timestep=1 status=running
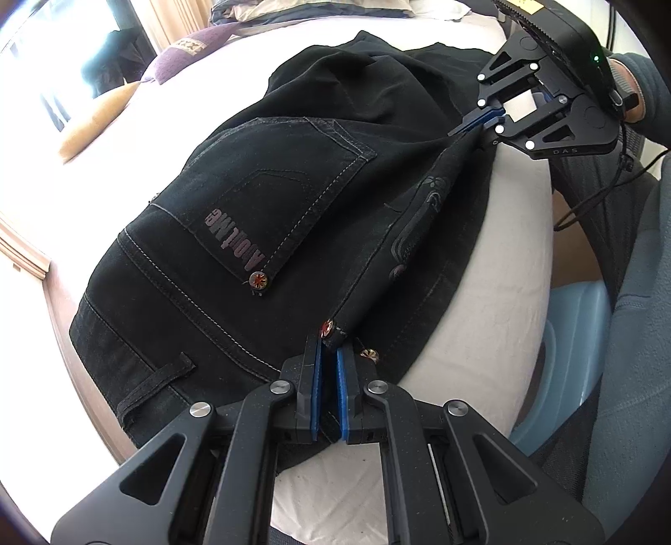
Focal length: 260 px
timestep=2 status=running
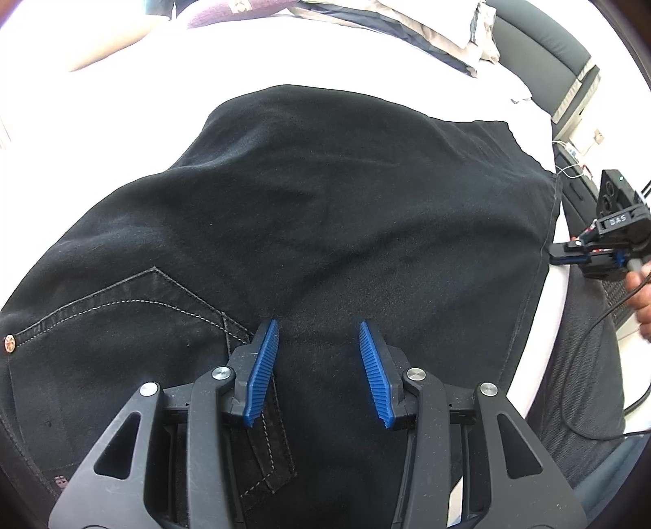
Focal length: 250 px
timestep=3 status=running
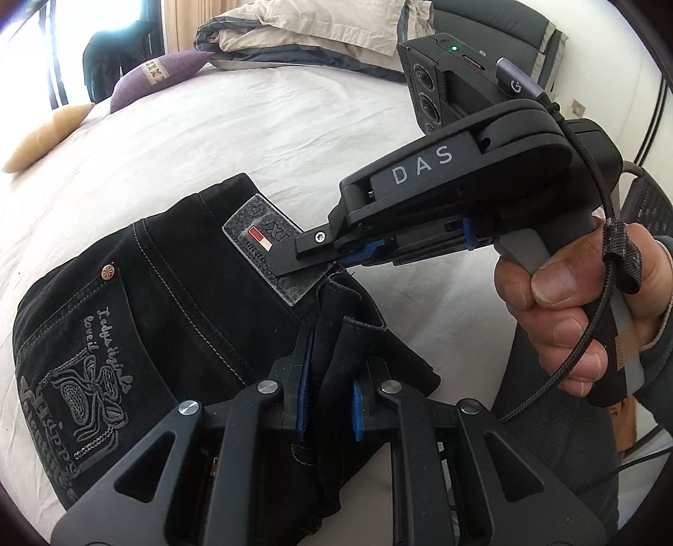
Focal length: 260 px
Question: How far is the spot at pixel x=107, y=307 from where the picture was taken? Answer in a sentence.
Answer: The spot at pixel x=107, y=307 has a depth from the camera of 0.131 m.

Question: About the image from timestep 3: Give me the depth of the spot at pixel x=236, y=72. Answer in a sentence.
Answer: Judging by eye, the spot at pixel x=236, y=72 is 0.678 m from the camera.

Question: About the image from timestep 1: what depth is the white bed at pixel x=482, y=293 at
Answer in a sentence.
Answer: Judging by eye, the white bed at pixel x=482, y=293 is 0.167 m from the camera.

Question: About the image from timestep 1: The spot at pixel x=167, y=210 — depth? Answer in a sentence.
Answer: Looking through the camera, the spot at pixel x=167, y=210 is about 0.172 m away.

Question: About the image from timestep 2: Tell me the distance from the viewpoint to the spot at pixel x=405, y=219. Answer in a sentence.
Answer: The spot at pixel x=405, y=219 is at a depth of 0.175 m.

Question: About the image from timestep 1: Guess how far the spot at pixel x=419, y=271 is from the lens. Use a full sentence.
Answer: The camera's distance to the spot at pixel x=419, y=271 comes out to 0.180 m.

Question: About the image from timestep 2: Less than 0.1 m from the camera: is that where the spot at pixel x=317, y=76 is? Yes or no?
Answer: No

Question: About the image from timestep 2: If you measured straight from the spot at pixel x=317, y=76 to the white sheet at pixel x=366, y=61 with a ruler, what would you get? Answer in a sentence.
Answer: A straight line from the spot at pixel x=317, y=76 to the white sheet at pixel x=366, y=61 would be 0.197 m long.

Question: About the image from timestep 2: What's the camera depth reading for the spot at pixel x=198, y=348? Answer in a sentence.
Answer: The spot at pixel x=198, y=348 appears at a camera distance of 0.121 m.

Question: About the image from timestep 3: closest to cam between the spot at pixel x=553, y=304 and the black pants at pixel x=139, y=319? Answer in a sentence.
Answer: Of the two, the spot at pixel x=553, y=304 and the black pants at pixel x=139, y=319, the one nearest the camera is the spot at pixel x=553, y=304.

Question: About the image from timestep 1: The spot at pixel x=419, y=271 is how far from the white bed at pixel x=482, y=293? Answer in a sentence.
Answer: As the crow flies, the white bed at pixel x=482, y=293 to the spot at pixel x=419, y=271 is 0.051 m.

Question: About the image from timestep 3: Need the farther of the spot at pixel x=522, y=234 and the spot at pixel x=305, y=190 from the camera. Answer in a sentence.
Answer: Of the spot at pixel x=522, y=234 and the spot at pixel x=305, y=190, the more remote from the camera is the spot at pixel x=305, y=190.

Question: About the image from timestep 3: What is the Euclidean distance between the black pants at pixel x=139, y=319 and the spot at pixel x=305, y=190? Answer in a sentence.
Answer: Going straight from the black pants at pixel x=139, y=319 to the spot at pixel x=305, y=190 covers 0.199 m.

